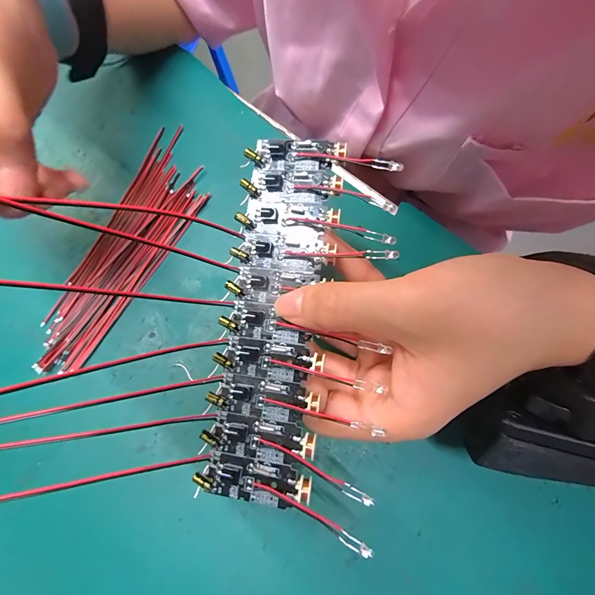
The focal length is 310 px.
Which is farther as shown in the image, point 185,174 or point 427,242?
point 185,174

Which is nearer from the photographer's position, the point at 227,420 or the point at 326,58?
the point at 227,420

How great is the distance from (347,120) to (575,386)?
0.202 m

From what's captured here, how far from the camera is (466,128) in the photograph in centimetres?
15.7

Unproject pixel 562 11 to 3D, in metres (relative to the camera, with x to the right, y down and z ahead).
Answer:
(0.098, -0.106, 0.116)

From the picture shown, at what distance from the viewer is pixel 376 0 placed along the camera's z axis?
0.461ft

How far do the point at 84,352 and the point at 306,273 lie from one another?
0.138 meters

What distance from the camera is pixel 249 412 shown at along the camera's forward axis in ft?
0.423

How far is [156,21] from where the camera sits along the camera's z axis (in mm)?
237

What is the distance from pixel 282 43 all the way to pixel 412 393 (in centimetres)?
22.2

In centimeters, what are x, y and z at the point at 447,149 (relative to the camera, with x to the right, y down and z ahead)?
(8.4, -8.3, 17.4)

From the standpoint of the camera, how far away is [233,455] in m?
0.127

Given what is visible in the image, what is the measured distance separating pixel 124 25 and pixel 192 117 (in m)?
0.072

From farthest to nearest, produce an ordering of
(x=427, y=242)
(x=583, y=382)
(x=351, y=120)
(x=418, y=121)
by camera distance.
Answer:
(x=351, y=120)
(x=418, y=121)
(x=427, y=242)
(x=583, y=382)

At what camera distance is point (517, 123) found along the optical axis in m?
0.145

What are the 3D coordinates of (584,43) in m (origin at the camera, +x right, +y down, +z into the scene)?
(0.104, -0.092, 0.114)

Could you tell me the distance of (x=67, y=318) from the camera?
183 millimetres

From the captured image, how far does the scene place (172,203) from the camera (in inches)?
8.31

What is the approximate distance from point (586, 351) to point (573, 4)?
0.125 meters

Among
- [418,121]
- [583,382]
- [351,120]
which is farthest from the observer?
[351,120]

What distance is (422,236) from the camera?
141 mm

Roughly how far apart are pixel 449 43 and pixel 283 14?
0.098 meters

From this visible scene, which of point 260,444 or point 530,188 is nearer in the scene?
point 260,444
